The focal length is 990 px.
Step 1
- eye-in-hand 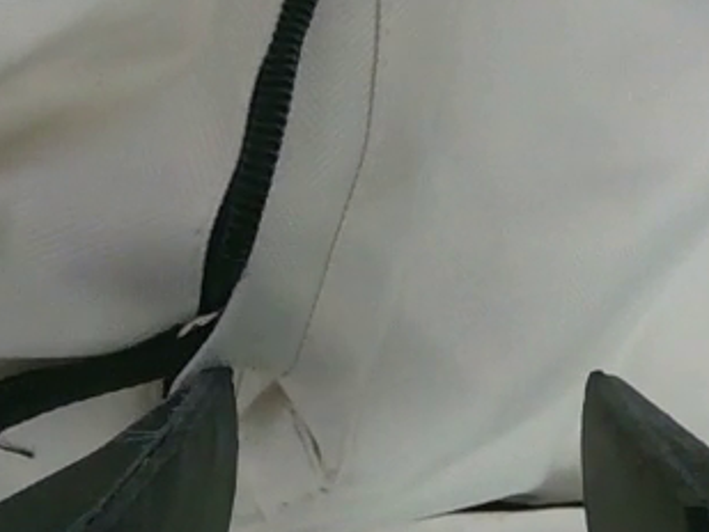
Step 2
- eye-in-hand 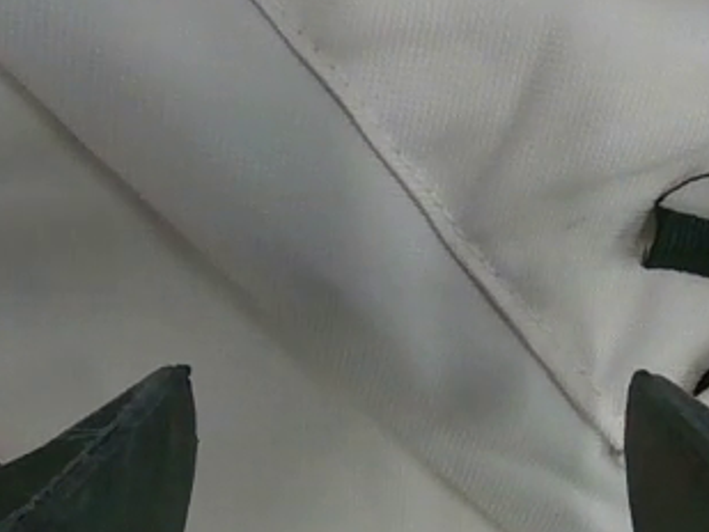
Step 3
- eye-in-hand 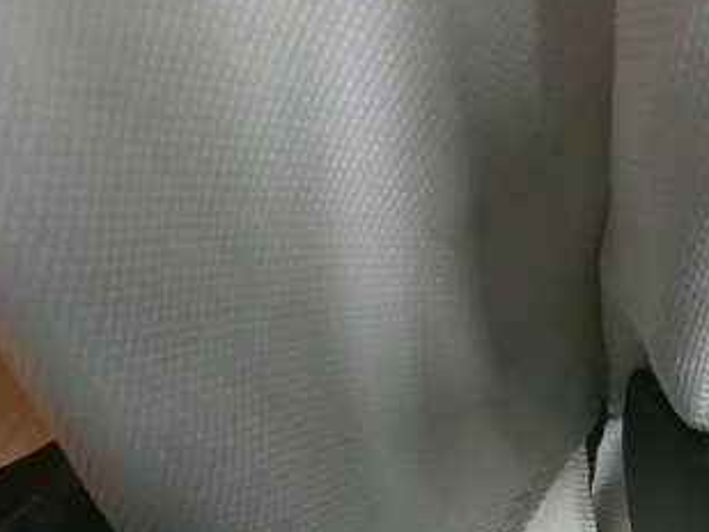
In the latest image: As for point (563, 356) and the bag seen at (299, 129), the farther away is point (563, 356).
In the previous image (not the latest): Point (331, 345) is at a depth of 17.5 cm.
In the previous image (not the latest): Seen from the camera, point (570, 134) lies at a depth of 15.3 cm.
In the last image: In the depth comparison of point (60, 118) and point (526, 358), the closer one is point (60, 118).
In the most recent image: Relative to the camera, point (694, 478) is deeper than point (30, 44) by 2.4 cm.
